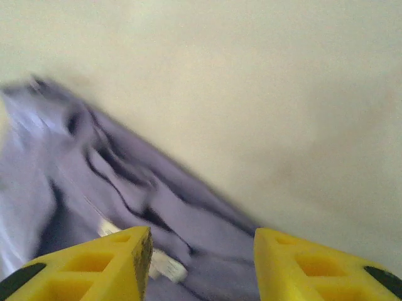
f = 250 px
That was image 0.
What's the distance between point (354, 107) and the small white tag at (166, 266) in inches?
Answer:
4.7 inches
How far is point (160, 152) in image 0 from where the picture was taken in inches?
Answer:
5.4 inches
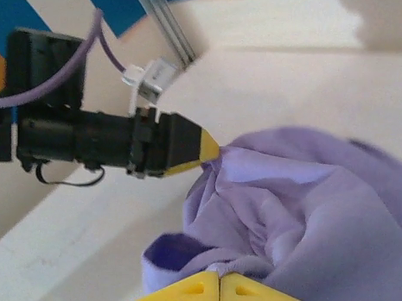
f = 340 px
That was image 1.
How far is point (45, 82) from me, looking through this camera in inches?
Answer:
11.8 inches
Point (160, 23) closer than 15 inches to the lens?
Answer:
nope
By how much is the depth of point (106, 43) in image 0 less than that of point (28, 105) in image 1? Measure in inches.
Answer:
6.9 inches
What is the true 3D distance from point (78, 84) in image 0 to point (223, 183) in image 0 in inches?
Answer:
4.6 inches
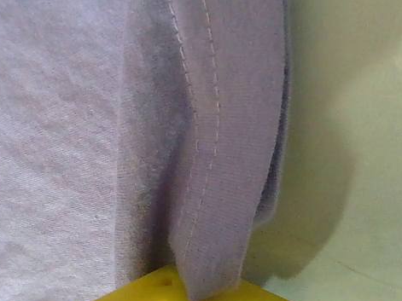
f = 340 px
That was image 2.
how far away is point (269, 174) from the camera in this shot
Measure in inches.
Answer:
3.2 inches
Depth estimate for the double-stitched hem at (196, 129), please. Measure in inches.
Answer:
3.2 inches
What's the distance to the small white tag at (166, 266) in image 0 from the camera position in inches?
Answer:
5.3 inches
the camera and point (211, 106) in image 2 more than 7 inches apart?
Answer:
nope
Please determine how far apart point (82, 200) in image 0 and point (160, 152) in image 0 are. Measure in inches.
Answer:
2.5 inches
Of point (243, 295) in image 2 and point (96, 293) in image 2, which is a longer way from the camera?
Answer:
point (96, 293) in image 2
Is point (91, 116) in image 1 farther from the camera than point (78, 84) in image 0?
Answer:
yep
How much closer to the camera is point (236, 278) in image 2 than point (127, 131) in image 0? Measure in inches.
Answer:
2.8 inches
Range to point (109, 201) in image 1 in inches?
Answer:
22.4 inches
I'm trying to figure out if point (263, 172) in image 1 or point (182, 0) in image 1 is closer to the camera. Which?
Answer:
point (263, 172) in image 1
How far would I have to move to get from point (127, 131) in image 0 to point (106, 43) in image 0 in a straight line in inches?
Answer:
2.1 inches
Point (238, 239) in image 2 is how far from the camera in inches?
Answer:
2.9 inches
